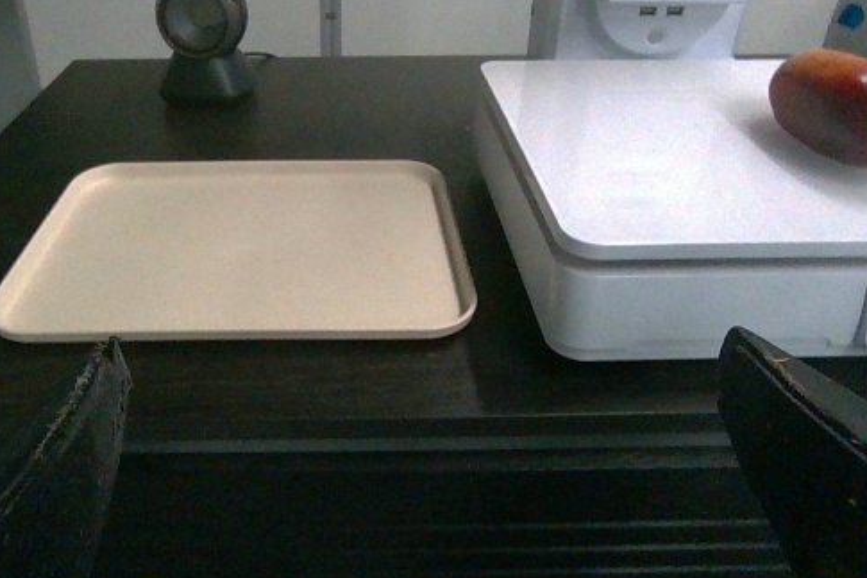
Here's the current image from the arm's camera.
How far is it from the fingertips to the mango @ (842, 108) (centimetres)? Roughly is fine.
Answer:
About 41 centimetres.
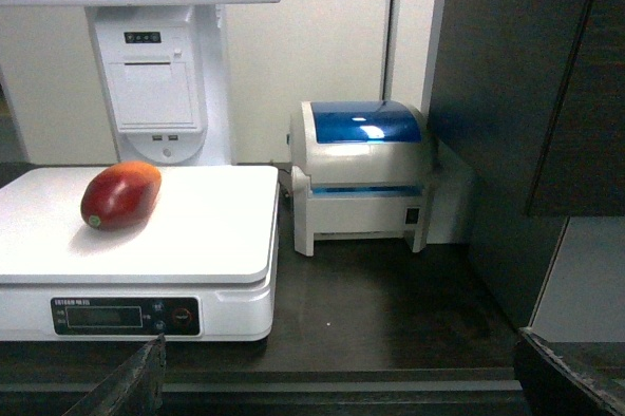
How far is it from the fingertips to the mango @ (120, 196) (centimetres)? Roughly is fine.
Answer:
About 35 centimetres.
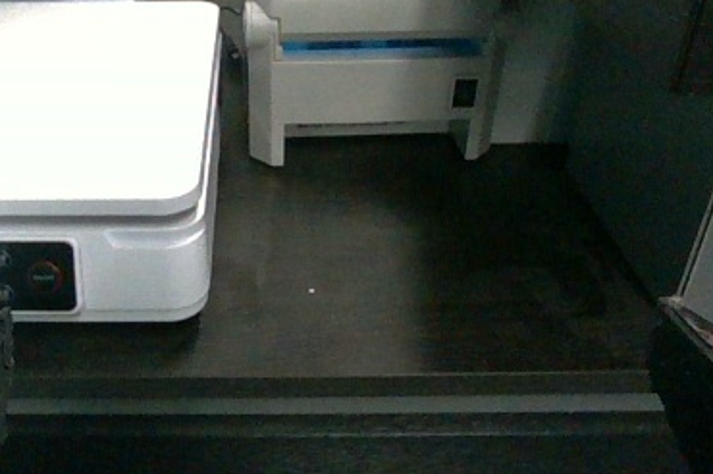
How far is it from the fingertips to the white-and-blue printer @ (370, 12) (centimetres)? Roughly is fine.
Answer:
About 42 centimetres.
